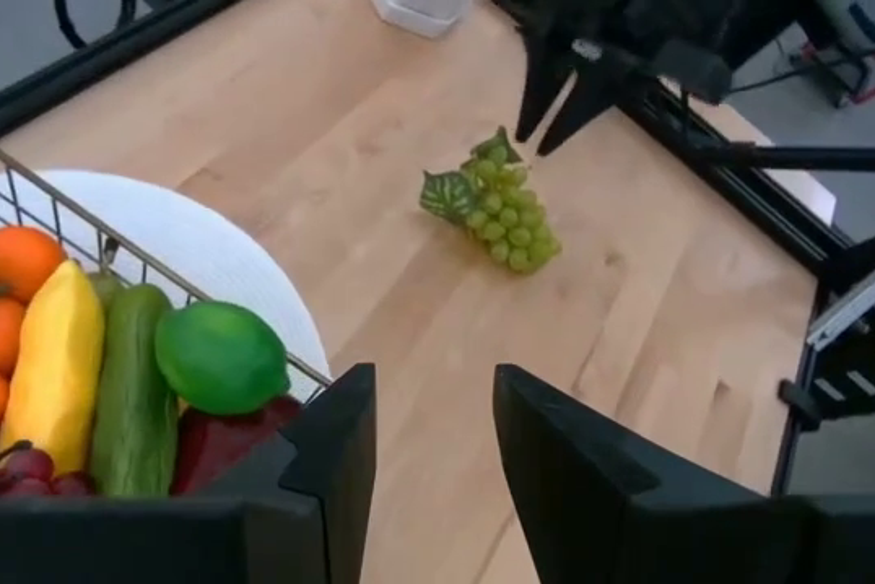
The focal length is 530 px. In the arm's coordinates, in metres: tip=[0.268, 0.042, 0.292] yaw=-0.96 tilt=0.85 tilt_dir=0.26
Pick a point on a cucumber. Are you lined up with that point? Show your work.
Cucumber: at (137, 400)
Where the gripper would land if lowered straight down: (244, 496)
Offset right in the picture ≈ -0.070 m
Offset up in the picture ≈ 0.033 m
Picture right, in the arm's axes = (cos(yaw), sin(yaw)) = (cos(-0.96), sin(-0.96)) = (0.574, -0.819)
Picture up, in the arm's axes = (-sin(yaw), cos(yaw)) = (0.819, 0.574)
Move = offset right × picture right + offset up × picture up = -0.070 × (0.574, -0.819) + 0.033 × (0.819, 0.574) = (-0.013, 0.076) m
Target = tip + move = (0.268, 0.042) + (-0.013, 0.076) = (0.255, 0.118) m
Distance to move = √((-0.013)² + 0.076²) = 0.077 m
Lined up (within 0.02 m)? 0.077 ≥ 0.02, so no
